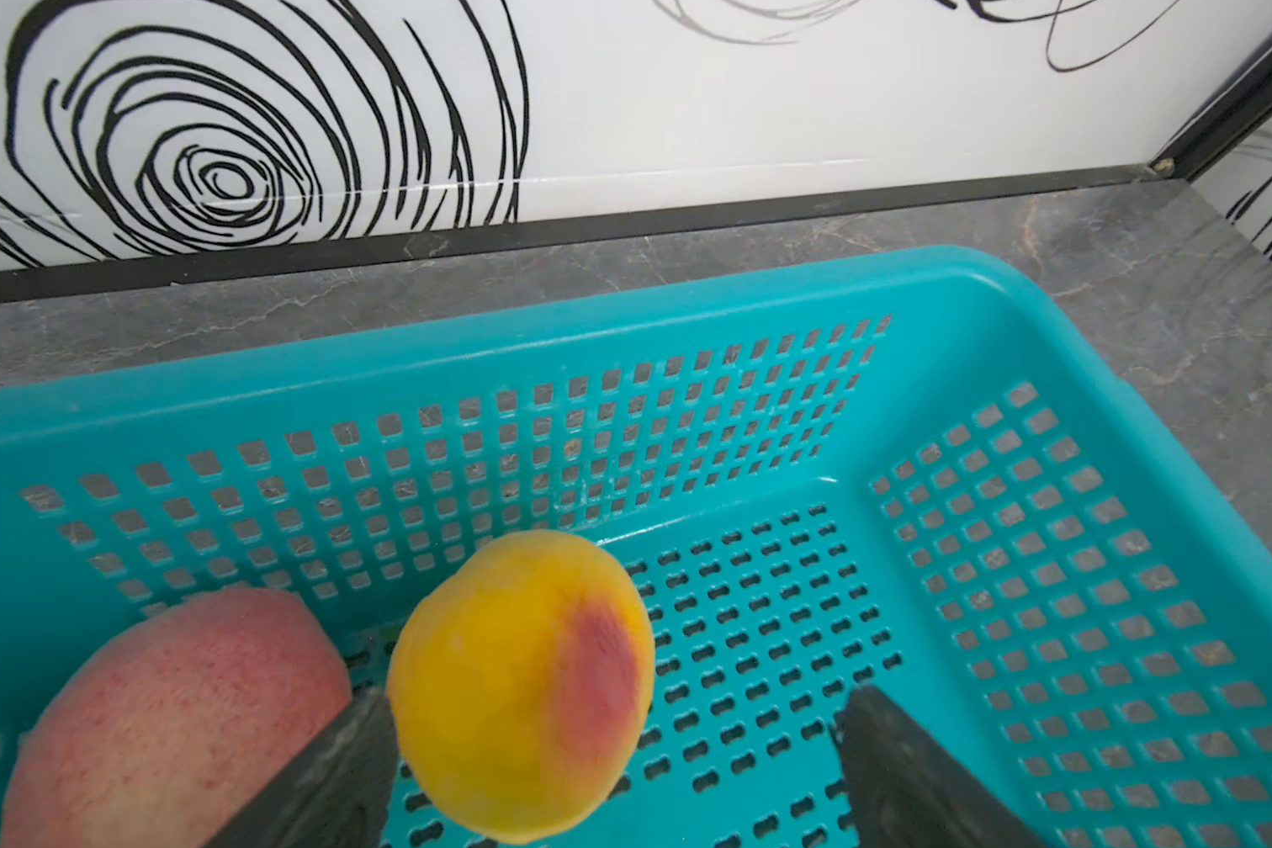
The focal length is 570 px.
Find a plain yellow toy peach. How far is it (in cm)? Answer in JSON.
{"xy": [522, 662], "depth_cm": 13.7}
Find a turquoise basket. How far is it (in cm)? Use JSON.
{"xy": [882, 490], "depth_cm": 25.1}
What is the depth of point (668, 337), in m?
0.166
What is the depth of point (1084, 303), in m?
0.379
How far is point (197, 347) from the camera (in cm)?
24.6
